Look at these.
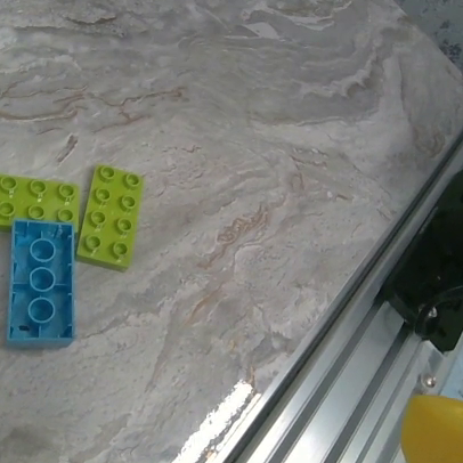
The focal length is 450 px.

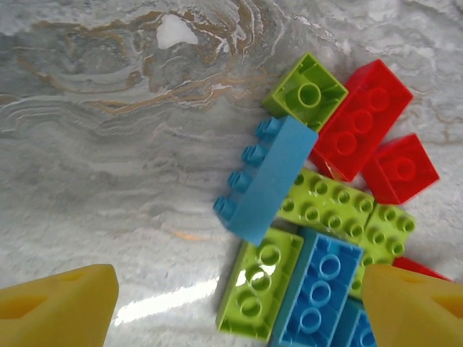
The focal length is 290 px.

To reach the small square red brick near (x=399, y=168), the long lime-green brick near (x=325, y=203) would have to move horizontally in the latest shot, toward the right.
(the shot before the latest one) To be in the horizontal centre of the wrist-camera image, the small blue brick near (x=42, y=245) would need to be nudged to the right.
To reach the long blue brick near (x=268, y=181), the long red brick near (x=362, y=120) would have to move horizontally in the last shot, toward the left.
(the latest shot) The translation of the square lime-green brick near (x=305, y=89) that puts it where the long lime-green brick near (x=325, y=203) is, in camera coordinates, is 16 mm right, 63 mm down and 16 mm forward.
